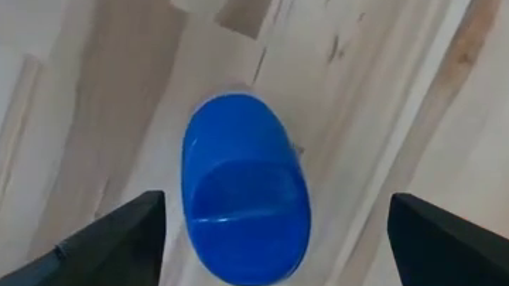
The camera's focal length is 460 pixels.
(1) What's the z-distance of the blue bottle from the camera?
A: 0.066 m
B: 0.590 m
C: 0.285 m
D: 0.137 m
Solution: D: 0.137 m
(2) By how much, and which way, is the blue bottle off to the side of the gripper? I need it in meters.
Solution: Left by 0.010 m
